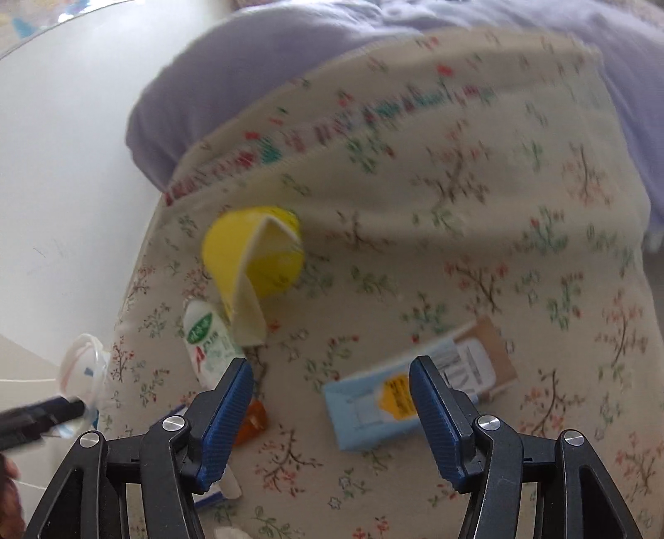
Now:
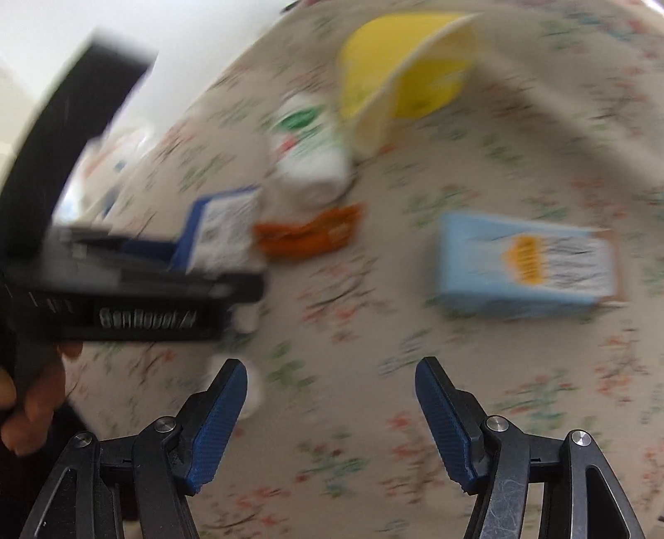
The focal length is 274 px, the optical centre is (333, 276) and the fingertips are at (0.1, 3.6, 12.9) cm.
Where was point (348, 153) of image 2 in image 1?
[244, 348]
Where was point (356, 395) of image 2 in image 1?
[321, 526]
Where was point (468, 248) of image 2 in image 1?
[349, 407]
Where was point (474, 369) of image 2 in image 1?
[401, 482]
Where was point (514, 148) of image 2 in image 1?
[376, 272]
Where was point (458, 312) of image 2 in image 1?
[367, 449]
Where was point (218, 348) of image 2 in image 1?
[219, 520]
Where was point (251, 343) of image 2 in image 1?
[237, 514]
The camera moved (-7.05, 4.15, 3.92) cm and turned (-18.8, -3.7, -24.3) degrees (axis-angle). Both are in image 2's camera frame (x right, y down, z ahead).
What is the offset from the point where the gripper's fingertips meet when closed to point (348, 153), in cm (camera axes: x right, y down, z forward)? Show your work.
Same point in image 1: (244, 348)
Lens distortion: too large to triangulate
Estimated depth ≈ 16.6 cm
Right of the camera ≈ 1.0 cm
Down from the camera ≈ -8.1 cm
From the fingertips = (right, down, depth) - fingertips = (1.0, -8.1, 16.6) - (0.1, 3.6, 12.9) = (0.9, -11.7, 3.7) cm
Would the fingertips close on that exact spot? no
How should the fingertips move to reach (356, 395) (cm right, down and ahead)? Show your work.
Same point in image 1: (321, 526)
Lens distortion: too large to triangulate
Estimated depth ≈ 14.3 cm
Right of the camera ≈ 1.3 cm
Down from the camera ≈ 6.7 cm
From the fingertips = (right, down, depth) - fingertips = (1.3, 6.7, 14.3) - (0.1, 3.6, 12.9) = (1.2, 3.1, 1.4) cm
Would the fingertips close on that exact spot? no
